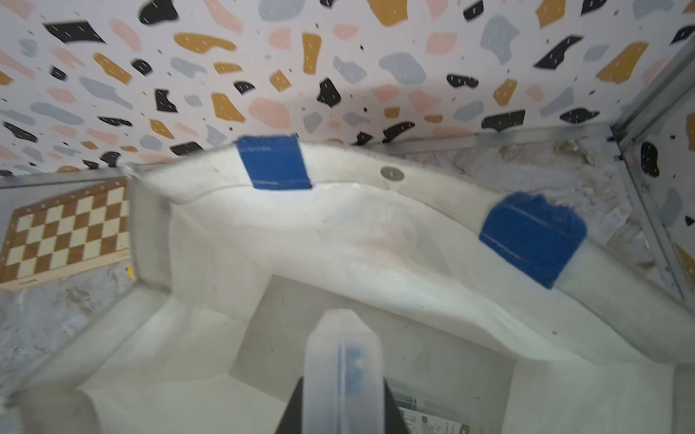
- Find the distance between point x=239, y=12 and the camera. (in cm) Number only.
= 30.2
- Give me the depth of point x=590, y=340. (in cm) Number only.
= 14.1
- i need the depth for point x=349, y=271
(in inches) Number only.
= 12.1
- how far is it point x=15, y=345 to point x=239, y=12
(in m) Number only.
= 0.515
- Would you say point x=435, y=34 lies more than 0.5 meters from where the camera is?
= No.
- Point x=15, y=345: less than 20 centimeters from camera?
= No.
